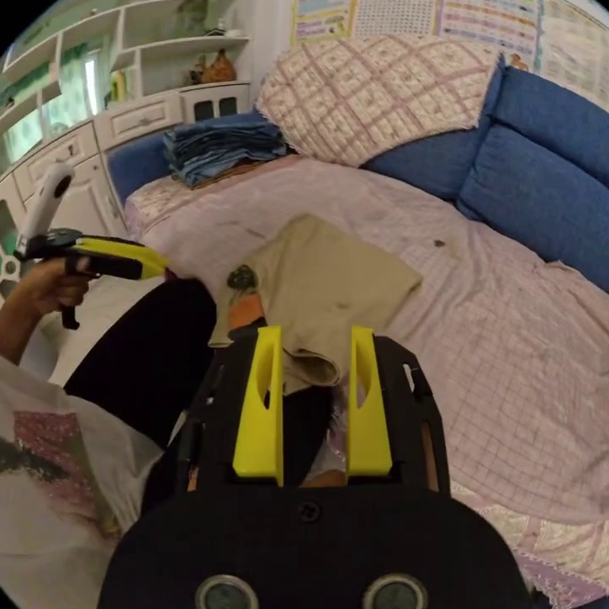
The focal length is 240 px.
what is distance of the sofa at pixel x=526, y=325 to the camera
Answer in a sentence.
The distance between the lens and the sofa at pixel x=526, y=325 is 359 mm.
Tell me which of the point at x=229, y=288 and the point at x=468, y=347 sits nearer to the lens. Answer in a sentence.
Of the point at x=229, y=288 and the point at x=468, y=347, the camera is closer to the point at x=468, y=347.
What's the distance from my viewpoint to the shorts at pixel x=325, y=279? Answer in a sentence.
From the lens, the shorts at pixel x=325, y=279 are about 417 mm away.
